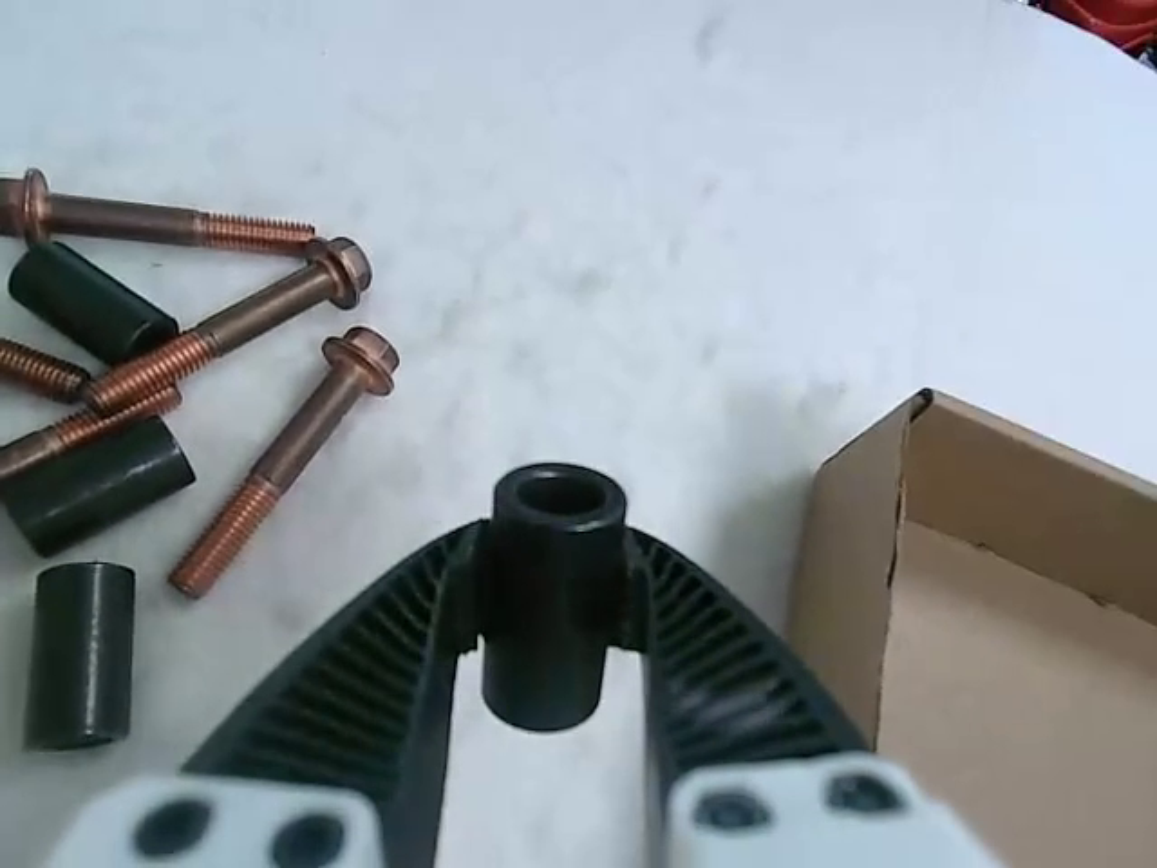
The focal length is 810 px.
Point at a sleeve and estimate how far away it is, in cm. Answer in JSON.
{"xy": [552, 622], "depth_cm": 12.2}
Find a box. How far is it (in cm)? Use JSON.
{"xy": [846, 579], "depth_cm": 20.0}
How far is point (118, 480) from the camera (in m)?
0.193
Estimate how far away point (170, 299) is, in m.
0.227
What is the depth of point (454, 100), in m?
0.288
